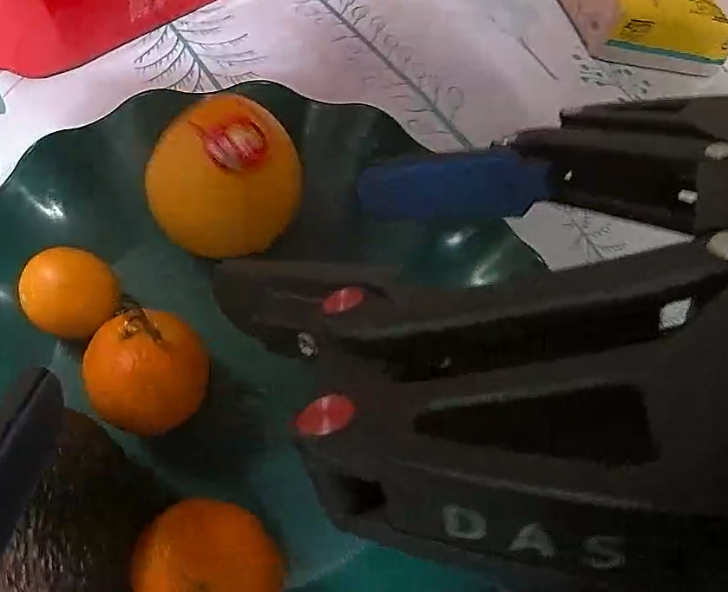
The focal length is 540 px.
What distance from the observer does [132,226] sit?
19.0 centimetres

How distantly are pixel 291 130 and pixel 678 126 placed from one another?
0.487 feet

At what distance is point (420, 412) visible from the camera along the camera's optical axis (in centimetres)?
6.1

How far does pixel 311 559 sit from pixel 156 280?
11.6cm

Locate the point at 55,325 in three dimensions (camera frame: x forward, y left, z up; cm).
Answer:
(15.6, 10.1, -1.2)

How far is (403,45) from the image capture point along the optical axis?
266mm

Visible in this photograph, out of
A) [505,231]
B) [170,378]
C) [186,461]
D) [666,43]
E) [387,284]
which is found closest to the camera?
[387,284]

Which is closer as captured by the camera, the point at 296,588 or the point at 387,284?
the point at 387,284

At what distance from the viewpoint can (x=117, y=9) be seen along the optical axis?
20.2cm

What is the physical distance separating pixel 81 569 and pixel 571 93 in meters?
0.319

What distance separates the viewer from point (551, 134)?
12.9cm

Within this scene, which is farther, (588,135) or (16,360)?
(16,360)

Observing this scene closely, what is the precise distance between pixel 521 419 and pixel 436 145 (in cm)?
20.6

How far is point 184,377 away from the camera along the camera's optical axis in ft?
0.485

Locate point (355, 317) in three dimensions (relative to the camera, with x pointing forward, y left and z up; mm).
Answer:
(84, 1, -3)

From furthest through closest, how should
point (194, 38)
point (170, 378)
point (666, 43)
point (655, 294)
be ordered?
1. point (666, 43)
2. point (194, 38)
3. point (170, 378)
4. point (655, 294)

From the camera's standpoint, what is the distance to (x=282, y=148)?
0.167m

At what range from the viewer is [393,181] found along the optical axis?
15.3cm

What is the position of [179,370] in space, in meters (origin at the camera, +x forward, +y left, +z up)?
(0.146, 0.052, -0.022)

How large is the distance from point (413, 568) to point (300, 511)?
1.81 inches

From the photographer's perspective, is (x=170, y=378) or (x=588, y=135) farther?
(x=170, y=378)

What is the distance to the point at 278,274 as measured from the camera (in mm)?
110

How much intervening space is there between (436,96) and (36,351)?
8.56 inches
